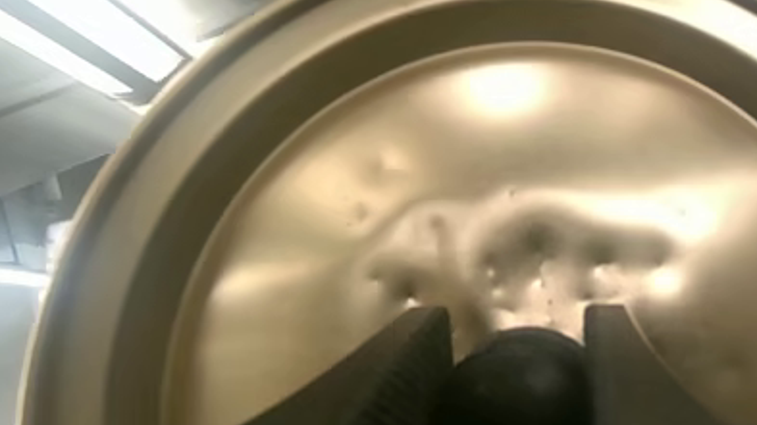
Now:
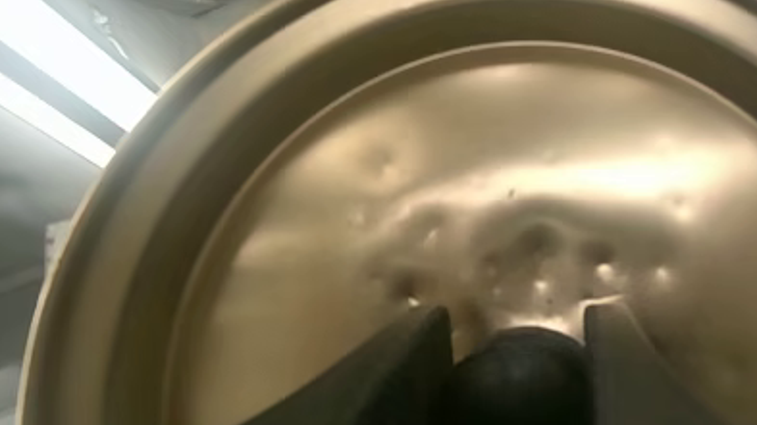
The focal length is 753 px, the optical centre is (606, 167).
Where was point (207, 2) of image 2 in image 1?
out of view
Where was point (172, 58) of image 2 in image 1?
out of view
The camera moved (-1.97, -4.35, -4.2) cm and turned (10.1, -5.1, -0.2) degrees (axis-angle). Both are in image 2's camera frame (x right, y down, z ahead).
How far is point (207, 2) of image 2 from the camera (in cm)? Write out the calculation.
In image 1: out of view, so can't triangulate
Depth by eye: about 210.1 cm
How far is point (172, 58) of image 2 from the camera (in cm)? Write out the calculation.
In image 1: out of view, so can't triangulate
Depth by eye: about 195.3 cm
